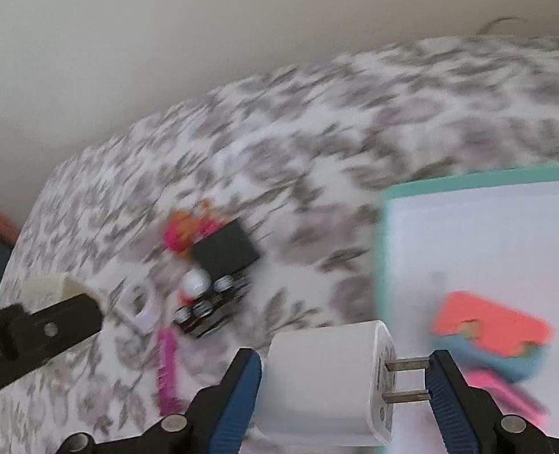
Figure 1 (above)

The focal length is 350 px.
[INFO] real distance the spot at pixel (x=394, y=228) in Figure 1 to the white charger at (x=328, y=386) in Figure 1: 7 inches
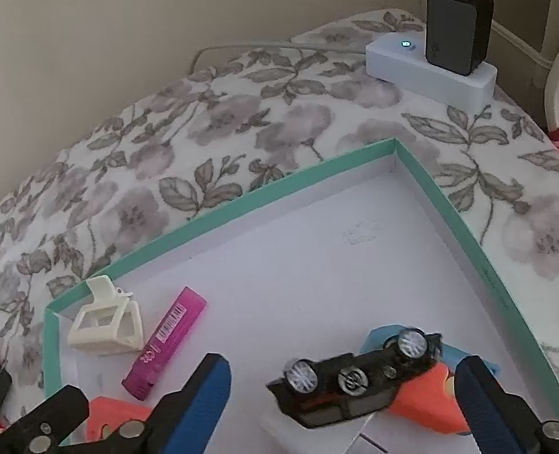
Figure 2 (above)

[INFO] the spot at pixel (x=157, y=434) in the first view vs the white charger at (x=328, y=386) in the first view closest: the spot at pixel (x=157, y=434) in the first view
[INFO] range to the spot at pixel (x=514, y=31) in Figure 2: 11 inches
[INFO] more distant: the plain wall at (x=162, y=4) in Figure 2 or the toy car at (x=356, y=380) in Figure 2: the plain wall
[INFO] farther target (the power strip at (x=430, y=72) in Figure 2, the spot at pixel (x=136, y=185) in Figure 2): the spot at pixel (x=136, y=185) in Figure 2
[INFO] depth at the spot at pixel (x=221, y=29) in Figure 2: 16 inches
